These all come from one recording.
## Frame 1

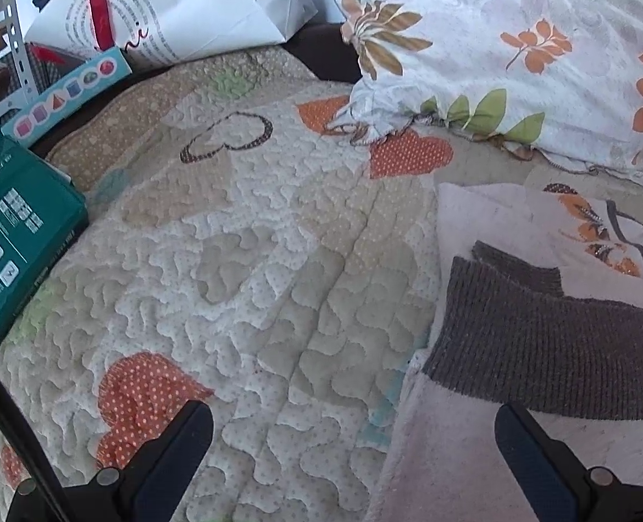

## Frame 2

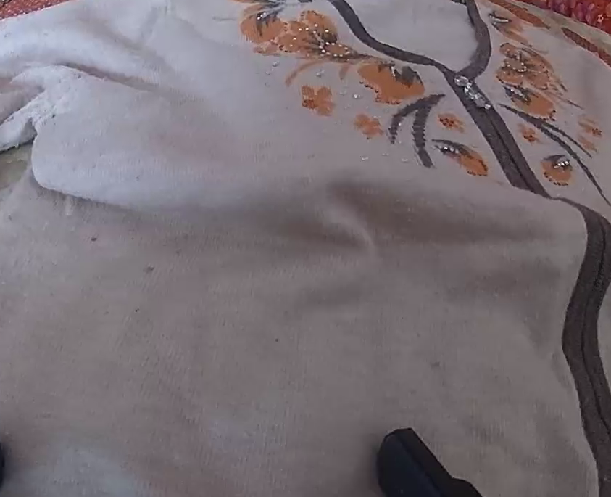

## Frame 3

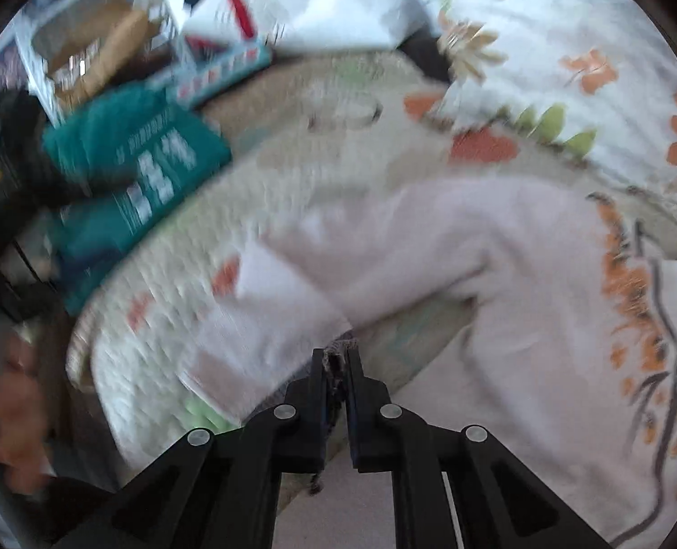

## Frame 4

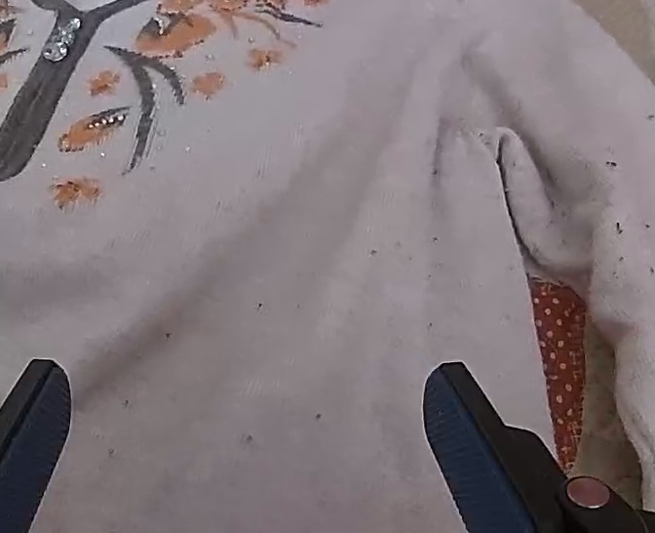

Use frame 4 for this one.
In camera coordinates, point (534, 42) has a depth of 0.240m.
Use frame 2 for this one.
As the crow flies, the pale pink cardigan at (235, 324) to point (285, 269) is 0.024m.
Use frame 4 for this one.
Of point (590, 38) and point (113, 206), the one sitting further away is point (590, 38).
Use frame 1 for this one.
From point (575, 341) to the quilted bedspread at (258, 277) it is 0.200m.
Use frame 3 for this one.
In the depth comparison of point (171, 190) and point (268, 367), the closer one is point (268, 367).
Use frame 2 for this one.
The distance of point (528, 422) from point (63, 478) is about 0.132m.
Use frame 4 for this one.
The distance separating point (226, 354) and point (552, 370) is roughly 0.101m.
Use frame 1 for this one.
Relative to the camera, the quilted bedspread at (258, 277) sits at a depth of 0.219m.
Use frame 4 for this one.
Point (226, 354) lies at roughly 0.155m from the camera.
